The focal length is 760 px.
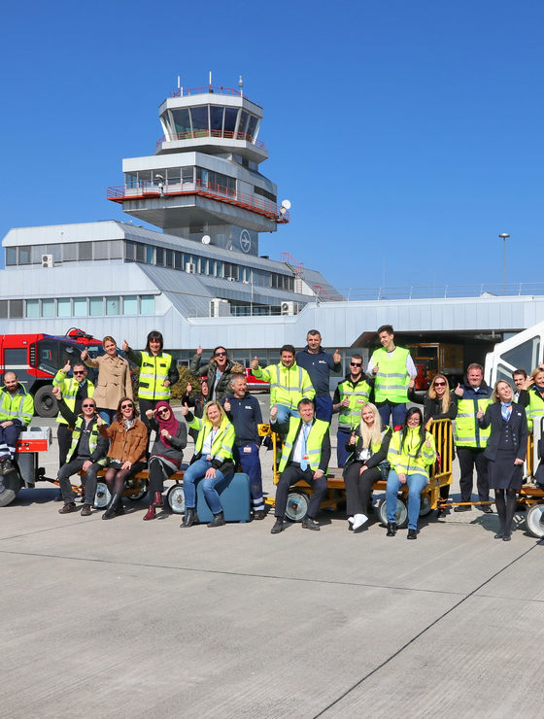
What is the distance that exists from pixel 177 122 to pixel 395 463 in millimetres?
54669

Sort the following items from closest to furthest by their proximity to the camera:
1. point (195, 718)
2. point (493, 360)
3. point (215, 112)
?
point (195, 718), point (493, 360), point (215, 112)

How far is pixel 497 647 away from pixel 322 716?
1.55m

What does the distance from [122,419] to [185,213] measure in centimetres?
4895

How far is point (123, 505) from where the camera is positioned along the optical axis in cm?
1088

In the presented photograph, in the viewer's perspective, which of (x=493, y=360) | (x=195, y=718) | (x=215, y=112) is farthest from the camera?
(x=215, y=112)

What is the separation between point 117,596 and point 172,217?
53.9 meters

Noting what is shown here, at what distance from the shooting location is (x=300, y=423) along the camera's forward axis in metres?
9.40

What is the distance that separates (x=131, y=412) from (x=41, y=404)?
21.0m

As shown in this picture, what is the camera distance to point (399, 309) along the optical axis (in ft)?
148

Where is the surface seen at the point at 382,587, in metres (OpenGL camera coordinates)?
(0.92, -1.91, -6.38)

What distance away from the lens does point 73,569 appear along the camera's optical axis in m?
7.07

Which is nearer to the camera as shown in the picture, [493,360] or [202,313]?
[493,360]

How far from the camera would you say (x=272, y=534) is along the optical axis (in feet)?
28.6

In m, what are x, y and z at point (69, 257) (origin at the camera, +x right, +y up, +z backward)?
(-13.40, 6.71, -50.41)

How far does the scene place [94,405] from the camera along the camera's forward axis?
10.6 metres

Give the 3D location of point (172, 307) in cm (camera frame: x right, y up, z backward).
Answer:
(-640, 334, -4897)

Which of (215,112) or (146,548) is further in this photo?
(215,112)

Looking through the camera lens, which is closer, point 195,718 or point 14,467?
point 195,718

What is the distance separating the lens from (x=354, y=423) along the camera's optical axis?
1020 cm

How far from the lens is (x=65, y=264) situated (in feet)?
165

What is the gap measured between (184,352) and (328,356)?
1583 inches

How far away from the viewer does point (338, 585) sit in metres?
6.47
